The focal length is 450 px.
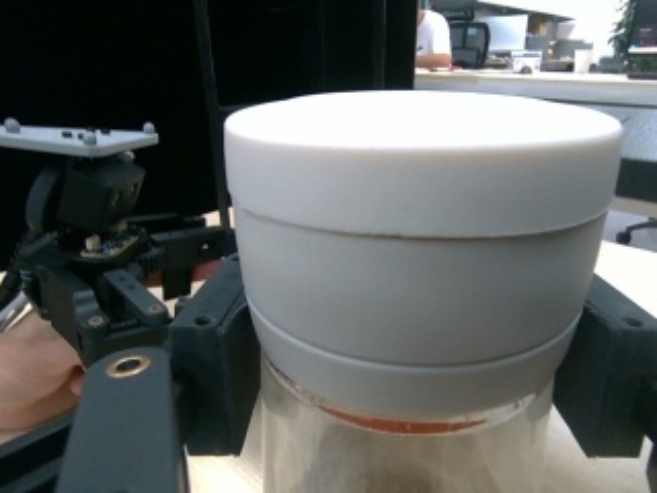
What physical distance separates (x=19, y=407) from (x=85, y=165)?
114 mm

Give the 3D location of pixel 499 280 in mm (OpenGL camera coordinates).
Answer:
(23, -5, -59)

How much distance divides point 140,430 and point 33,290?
16.7 cm

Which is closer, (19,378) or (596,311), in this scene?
(596,311)

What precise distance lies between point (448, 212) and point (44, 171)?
0.18 metres

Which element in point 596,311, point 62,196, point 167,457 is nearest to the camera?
point 167,457

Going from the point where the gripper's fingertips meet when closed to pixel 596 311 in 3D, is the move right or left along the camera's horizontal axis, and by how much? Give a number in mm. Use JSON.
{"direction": "right", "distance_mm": 31}

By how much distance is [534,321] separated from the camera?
6.5 cm

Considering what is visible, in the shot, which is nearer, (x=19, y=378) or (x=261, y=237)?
(x=261, y=237)

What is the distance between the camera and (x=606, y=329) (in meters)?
0.07

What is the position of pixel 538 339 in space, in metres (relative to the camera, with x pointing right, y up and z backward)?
(0.032, -0.014, -0.067)

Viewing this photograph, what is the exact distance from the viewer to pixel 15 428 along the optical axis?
220mm

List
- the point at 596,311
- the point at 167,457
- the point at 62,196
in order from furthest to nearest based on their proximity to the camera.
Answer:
the point at 62,196
the point at 596,311
the point at 167,457

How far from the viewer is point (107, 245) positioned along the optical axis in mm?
191

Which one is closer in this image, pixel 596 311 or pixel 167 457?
pixel 167 457

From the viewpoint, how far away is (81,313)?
0.15m

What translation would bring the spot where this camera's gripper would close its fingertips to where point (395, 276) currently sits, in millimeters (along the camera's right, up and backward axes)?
(-7, 3, 53)

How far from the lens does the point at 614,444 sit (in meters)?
0.07

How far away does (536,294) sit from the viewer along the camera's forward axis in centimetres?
6.2

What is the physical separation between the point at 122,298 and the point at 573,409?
152 millimetres

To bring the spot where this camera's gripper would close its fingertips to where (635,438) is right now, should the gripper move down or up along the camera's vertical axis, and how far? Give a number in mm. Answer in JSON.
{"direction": "down", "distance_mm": 27}

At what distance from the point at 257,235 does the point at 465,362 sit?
0.04 metres

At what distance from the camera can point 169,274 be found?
23.2cm

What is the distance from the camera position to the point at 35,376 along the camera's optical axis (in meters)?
0.19

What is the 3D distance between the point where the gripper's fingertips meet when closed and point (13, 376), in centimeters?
17.6

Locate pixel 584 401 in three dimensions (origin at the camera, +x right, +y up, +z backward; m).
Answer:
(0.046, -0.028, -0.077)

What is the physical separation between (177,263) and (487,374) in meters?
0.19
